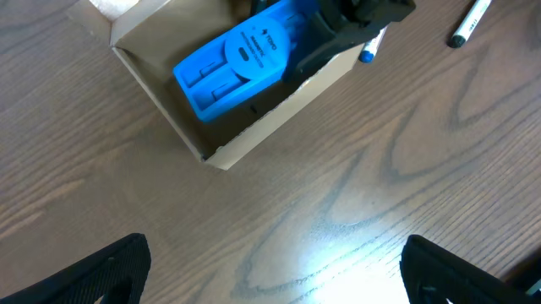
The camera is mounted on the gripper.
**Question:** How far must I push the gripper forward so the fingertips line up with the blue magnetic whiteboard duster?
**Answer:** ~15.6 centimetres.

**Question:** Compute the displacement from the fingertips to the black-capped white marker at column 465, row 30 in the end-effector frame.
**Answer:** Right: 22.1 centimetres, up: 6.1 centimetres and forward: 27.1 centimetres.

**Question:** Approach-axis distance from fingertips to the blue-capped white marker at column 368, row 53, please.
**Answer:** ~26.3 centimetres.

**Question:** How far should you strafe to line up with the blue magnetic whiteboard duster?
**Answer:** Left: 2.9 centimetres.

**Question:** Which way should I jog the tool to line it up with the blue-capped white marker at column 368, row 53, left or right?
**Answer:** Right.

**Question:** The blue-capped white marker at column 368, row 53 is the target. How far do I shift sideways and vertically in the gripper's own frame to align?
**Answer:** Right: 11.1 centimetres and up: 3.6 centimetres.

